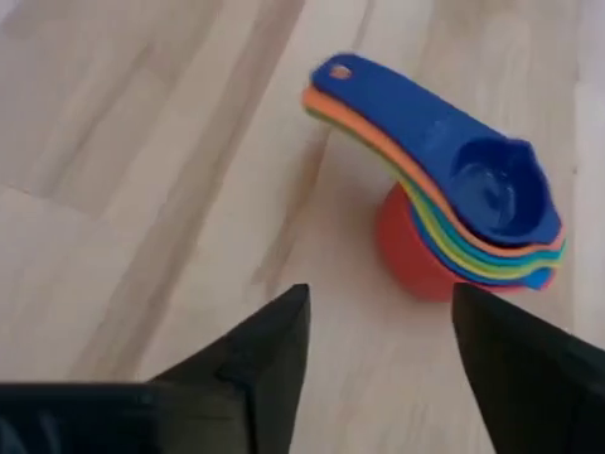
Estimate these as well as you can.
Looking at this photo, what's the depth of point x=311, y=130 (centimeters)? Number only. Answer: 25.5
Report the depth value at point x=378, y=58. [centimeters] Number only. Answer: 29.1
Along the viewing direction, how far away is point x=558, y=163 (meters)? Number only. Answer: 0.292
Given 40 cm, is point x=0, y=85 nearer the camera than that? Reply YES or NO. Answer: YES.
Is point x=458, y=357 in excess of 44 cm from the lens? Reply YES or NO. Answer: NO.
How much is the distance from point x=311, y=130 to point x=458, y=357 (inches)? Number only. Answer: 6.2
